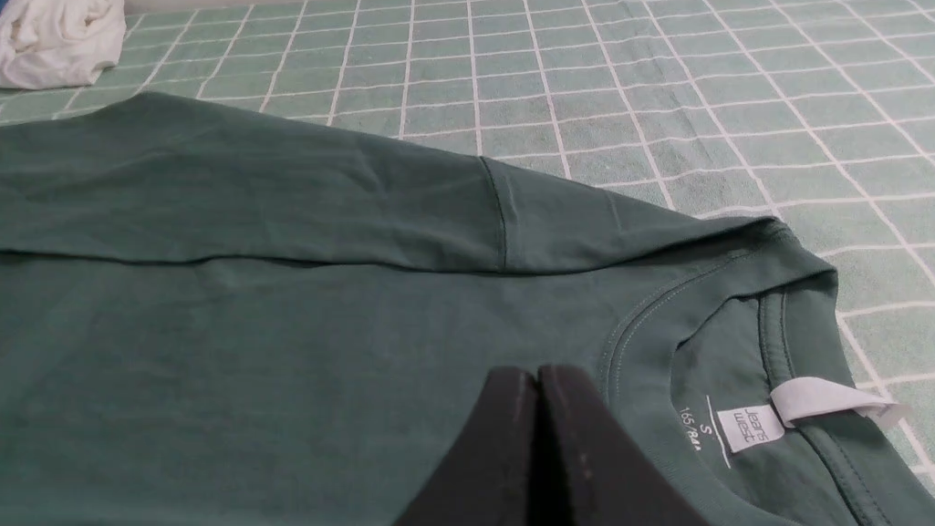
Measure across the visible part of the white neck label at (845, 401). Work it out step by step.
True size ≈ 4.5 cm
Opposite edges: (772, 400), (895, 403)
Apparent size = sqrt((895 - 772)^2 + (403 - 400)^2) = 123 px
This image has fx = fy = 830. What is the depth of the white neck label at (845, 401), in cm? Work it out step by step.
Depth = focal length * true size / apparent size = 830 * 4.5 / 123 = 30.4 cm
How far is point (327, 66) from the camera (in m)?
0.615
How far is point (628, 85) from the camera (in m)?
0.551
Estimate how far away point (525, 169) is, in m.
0.439
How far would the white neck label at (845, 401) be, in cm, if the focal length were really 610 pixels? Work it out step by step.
Depth = focal length * true size / apparent size = 610 * 4.5 / 123 = 22.3 cm
